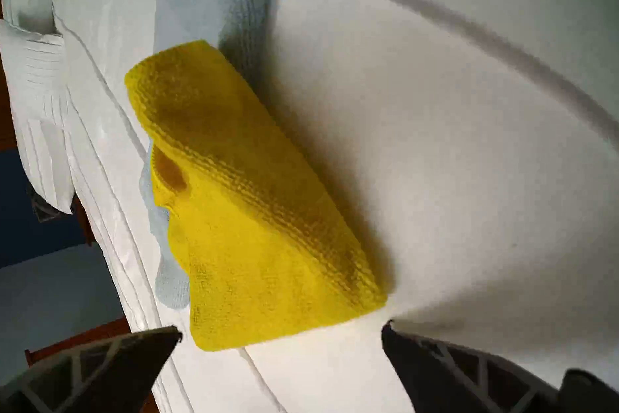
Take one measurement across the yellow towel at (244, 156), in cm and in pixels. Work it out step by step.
Physical size ≈ 12.6 cm
Edges: (214, 48), (293, 333)
Size in the image = √((293 − 214)² + (333 − 48)²) = 296 px
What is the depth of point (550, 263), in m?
0.077
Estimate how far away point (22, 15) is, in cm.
81.6
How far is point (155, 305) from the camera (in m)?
0.497
